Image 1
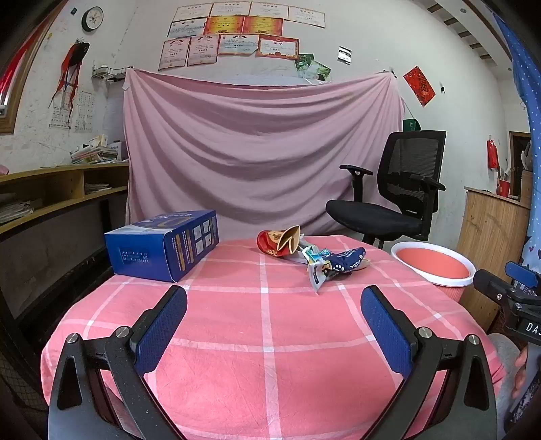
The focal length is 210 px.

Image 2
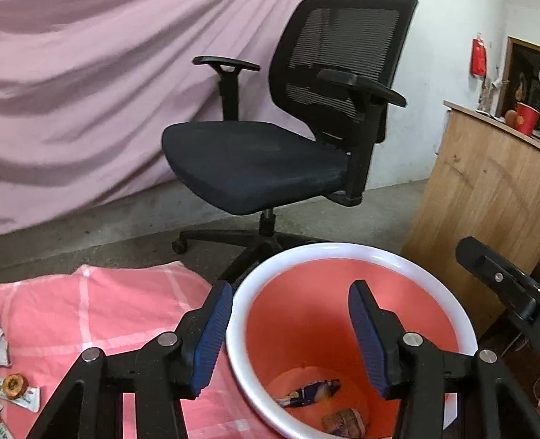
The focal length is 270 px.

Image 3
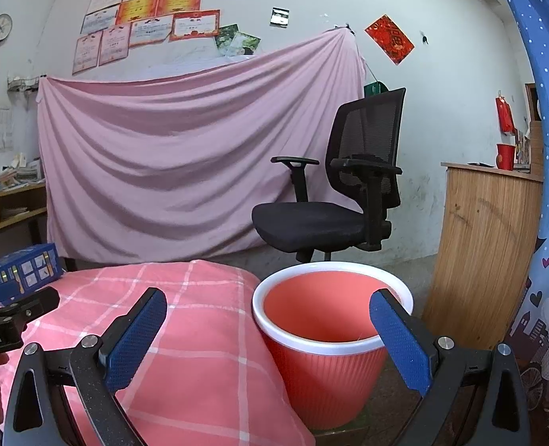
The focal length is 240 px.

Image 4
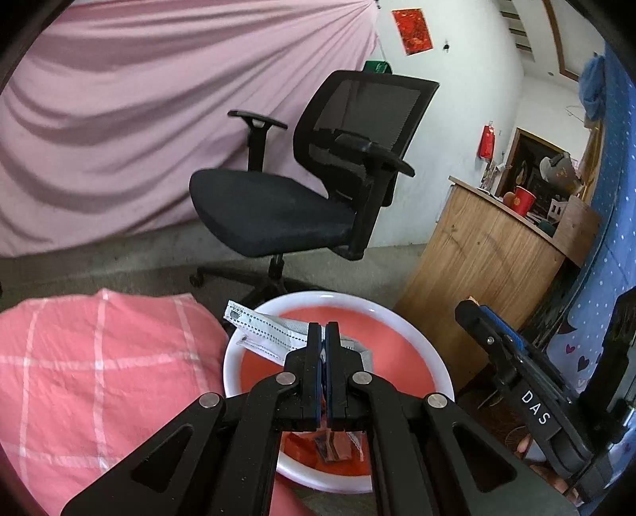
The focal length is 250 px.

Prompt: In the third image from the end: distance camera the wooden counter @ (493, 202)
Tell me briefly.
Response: Maybe 50.5 cm.

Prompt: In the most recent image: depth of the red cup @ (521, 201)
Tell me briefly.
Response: About 50.5 cm.

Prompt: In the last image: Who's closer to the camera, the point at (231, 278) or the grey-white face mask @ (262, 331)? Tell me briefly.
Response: the grey-white face mask @ (262, 331)

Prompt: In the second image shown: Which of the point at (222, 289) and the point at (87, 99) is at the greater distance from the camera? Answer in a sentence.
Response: It's the point at (87, 99).

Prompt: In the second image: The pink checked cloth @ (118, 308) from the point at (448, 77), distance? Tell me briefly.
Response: About 246.5 cm apart.

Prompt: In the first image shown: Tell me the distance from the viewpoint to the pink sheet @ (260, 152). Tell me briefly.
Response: Roughly 113.4 cm from the viewpoint.

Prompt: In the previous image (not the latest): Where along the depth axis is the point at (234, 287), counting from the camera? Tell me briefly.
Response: Roughly 41.4 cm from the viewpoint.

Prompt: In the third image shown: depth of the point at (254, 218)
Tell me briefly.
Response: About 95.1 cm.

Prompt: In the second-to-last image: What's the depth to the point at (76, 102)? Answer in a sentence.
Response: The camera is 87.7 cm from the point at (76, 102).

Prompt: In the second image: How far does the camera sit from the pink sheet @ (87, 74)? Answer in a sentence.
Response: The camera is 61.3 cm from the pink sheet @ (87, 74).

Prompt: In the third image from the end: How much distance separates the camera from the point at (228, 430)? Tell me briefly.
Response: 14.3 cm or so.

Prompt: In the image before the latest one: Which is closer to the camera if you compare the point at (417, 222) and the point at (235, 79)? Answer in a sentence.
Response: That's the point at (235, 79).

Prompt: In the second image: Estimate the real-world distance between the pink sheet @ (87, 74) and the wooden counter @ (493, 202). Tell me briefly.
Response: Straight line: 120.8 cm.

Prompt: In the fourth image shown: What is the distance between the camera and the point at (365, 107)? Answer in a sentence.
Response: The depth is 65.0 cm.

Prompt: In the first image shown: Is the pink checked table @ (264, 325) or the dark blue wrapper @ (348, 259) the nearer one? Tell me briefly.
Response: Should be the pink checked table.

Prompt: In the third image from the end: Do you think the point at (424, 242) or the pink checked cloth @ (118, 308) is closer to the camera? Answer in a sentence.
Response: That's the pink checked cloth @ (118, 308).

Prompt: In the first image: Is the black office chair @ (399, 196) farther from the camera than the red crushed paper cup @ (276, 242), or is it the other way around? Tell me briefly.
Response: The black office chair, by depth.

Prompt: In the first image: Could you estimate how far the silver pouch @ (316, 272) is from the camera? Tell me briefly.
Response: Roughly 26.9 cm from the viewpoint.

